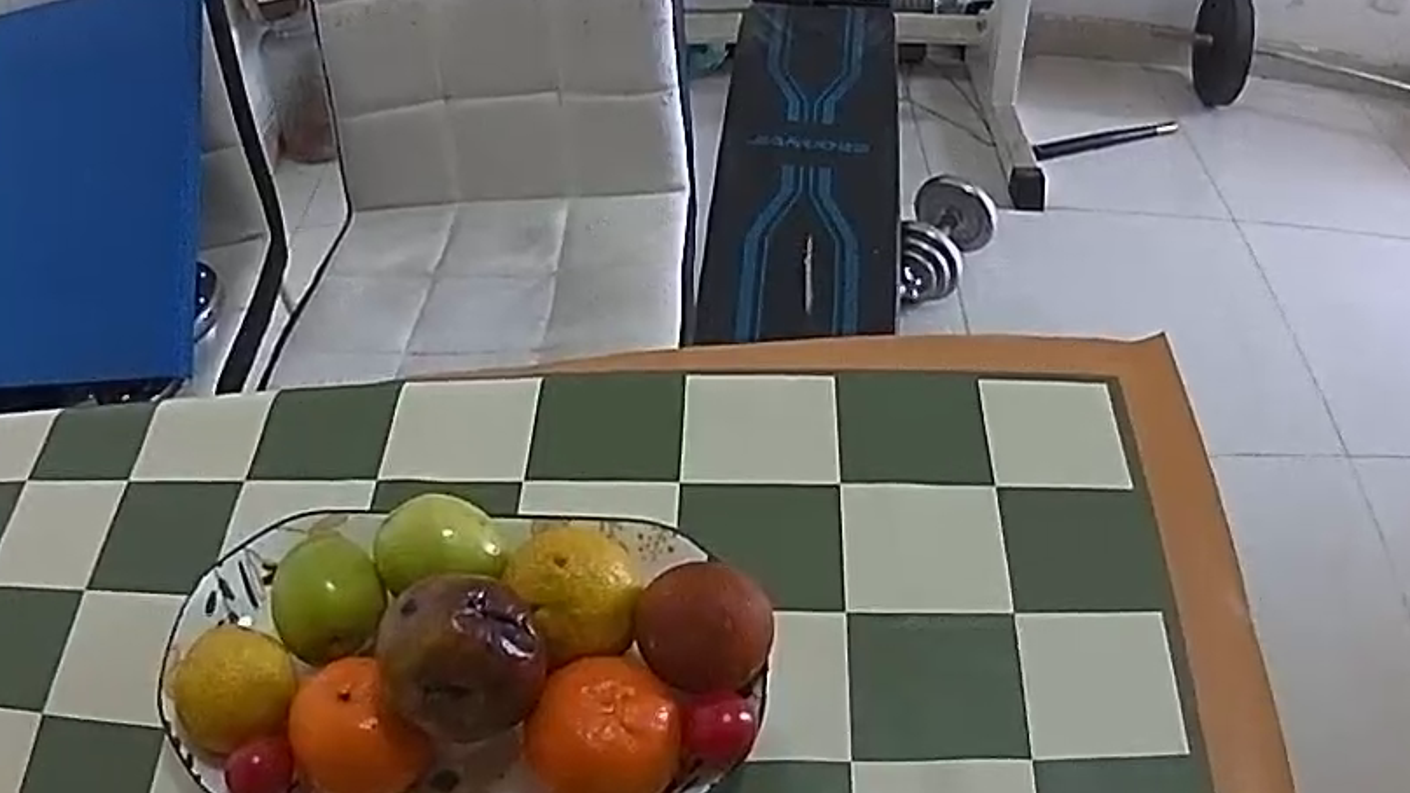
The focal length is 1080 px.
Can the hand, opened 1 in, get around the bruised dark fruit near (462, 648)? no
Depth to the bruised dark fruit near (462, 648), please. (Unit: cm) 38.4 cm
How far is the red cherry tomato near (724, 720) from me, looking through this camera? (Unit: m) 0.416 m
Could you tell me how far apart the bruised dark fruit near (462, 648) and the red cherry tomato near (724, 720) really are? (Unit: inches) 4.2 in
